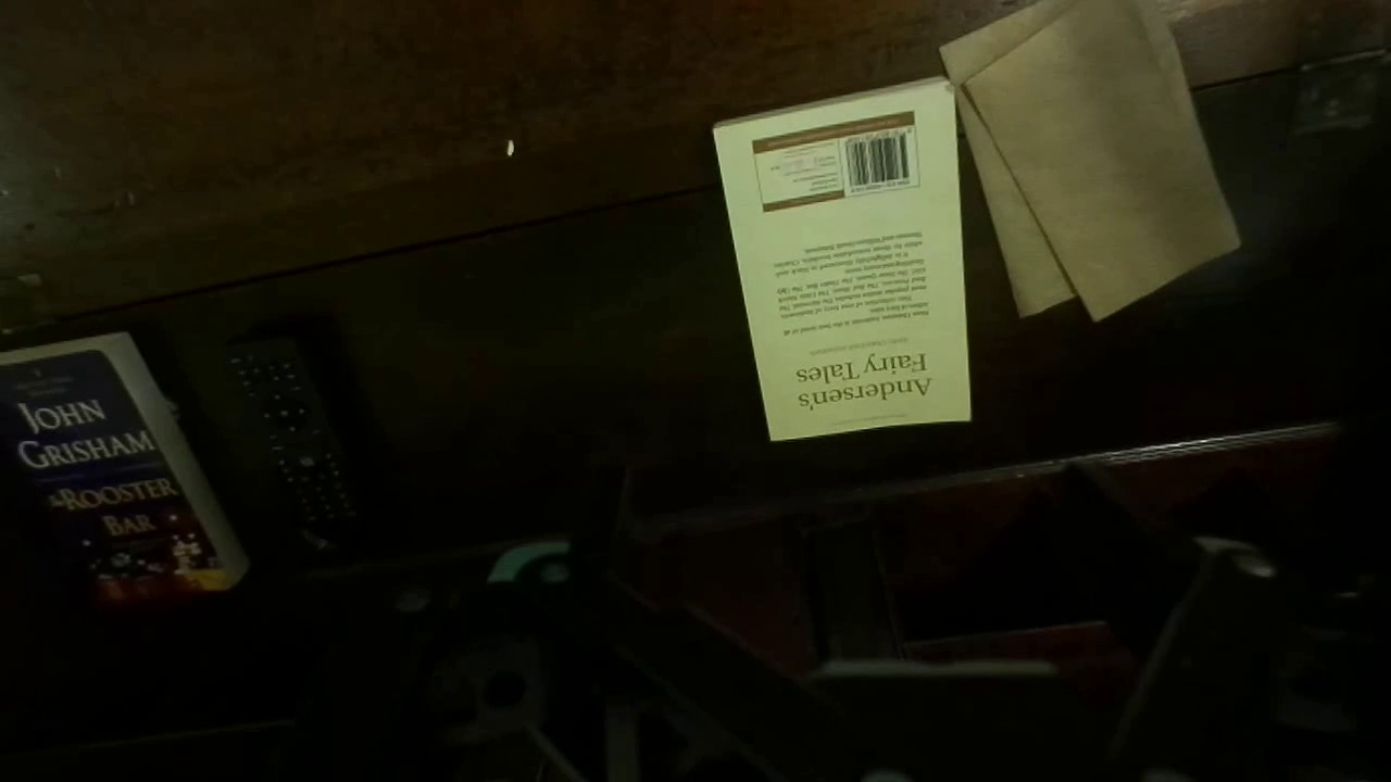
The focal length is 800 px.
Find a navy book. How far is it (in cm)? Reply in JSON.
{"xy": [103, 459], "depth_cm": 53.8}
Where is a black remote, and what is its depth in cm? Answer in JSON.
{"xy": [277, 389], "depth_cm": 51.0}
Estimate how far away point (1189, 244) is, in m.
0.47
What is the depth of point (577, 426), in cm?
55.0
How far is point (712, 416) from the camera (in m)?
0.54
